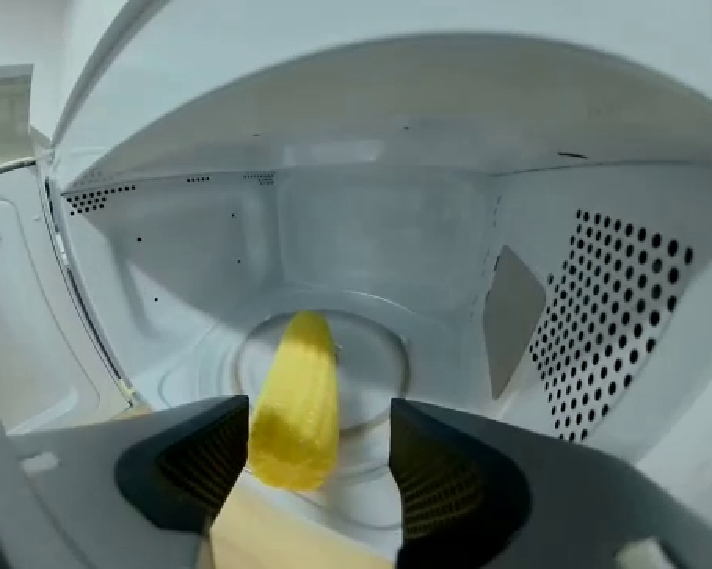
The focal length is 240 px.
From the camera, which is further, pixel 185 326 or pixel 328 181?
pixel 328 181

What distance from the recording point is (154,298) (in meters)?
0.190

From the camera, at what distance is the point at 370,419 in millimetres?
173

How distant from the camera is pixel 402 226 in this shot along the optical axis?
290 millimetres

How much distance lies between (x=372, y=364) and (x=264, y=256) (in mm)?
224

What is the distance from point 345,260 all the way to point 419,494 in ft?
0.958

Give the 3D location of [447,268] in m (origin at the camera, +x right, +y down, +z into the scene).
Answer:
(0.113, -0.019, 0.286)

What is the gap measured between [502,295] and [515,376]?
0.228ft

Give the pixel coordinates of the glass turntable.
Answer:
[353,345]

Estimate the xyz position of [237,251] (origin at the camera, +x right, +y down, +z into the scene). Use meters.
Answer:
(-0.161, -0.046, 0.296)

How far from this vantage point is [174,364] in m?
0.191

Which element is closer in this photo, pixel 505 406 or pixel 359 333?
pixel 505 406

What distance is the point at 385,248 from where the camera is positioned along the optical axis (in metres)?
0.309

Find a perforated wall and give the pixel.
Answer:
[603,318]

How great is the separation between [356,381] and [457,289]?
0.547 ft

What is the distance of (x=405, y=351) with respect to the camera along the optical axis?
0.794ft

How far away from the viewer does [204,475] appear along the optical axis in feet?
0.161

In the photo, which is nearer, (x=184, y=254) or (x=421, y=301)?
(x=184, y=254)

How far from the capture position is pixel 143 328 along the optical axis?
0.172 meters

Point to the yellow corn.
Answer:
(292, 395)
